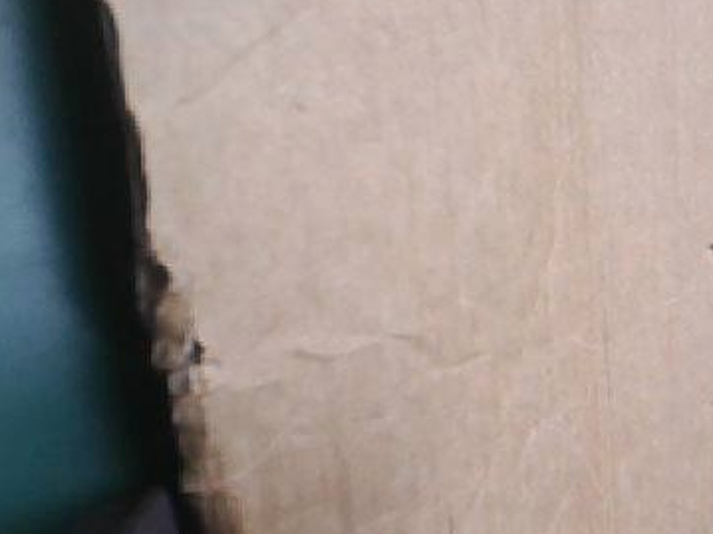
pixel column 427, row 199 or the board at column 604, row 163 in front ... Pixel column 427, row 199
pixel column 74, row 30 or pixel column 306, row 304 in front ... Pixel column 74, row 30
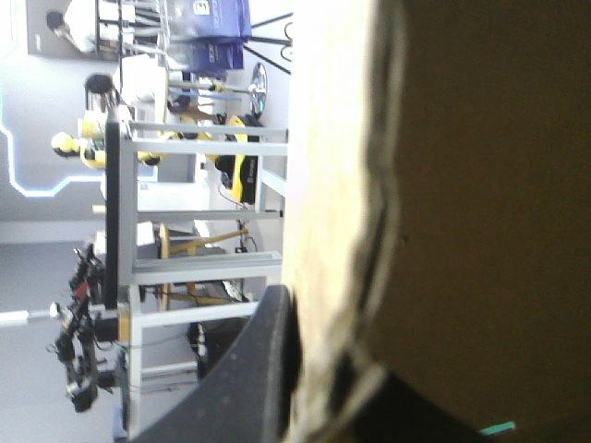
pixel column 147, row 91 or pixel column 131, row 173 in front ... Pixel column 131, row 173
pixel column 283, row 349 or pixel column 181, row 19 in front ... Pixel column 283, row 349
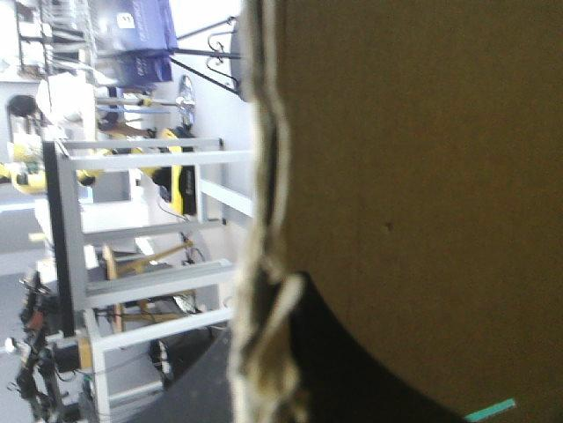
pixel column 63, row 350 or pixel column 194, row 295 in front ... Pixel column 63, row 350
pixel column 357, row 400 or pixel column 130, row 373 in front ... Pixel column 357, row 400
